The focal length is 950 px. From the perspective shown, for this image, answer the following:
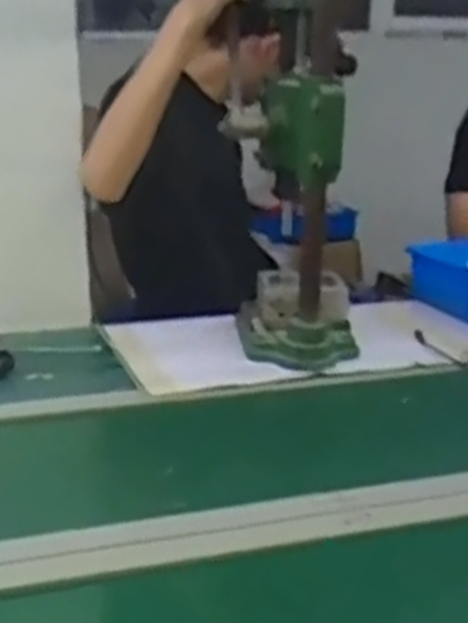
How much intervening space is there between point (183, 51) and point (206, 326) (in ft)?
1.28

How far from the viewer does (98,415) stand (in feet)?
3.86

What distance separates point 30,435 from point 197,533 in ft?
1.17

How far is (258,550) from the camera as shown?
854 millimetres

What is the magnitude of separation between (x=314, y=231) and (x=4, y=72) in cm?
52.2

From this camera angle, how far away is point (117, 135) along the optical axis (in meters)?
1.31

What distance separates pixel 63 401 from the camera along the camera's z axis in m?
1.20

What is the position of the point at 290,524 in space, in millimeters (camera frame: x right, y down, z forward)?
(54, 204, 890)

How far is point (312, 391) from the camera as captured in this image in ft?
3.93

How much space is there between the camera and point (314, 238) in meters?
1.27

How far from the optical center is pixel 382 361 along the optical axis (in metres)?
1.33

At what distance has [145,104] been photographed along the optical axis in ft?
4.29

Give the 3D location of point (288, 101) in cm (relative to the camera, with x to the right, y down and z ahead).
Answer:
(6.7, -25.6, 122.5)

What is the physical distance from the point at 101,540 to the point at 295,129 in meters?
0.59

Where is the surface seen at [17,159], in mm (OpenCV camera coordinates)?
(-326, -225, 1466)

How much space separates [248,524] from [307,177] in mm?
513

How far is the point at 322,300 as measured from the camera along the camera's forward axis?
4.305ft

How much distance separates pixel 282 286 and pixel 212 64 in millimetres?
414
